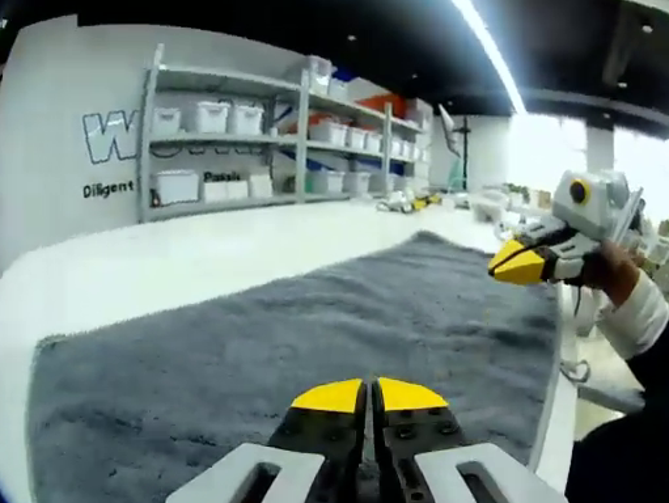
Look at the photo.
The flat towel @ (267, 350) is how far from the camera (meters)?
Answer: 0.21
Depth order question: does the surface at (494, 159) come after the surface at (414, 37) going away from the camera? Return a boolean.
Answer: true
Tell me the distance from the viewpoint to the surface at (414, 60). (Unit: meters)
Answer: 3.34
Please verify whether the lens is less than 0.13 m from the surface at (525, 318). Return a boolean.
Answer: false
